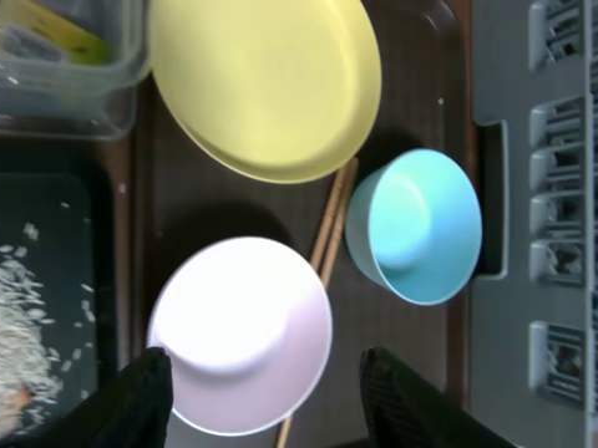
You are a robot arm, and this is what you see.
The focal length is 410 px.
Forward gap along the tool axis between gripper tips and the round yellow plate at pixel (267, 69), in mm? about 256 millimeters
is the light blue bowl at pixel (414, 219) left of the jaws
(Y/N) N
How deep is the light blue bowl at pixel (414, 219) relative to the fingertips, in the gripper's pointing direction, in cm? about 26.0 centimeters
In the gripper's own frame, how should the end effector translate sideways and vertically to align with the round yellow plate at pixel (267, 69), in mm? right: 3 millimeters, up: 44 millimeters
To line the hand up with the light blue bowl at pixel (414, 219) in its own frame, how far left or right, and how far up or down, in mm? right: 136 millimeters, down: 84 millimeters
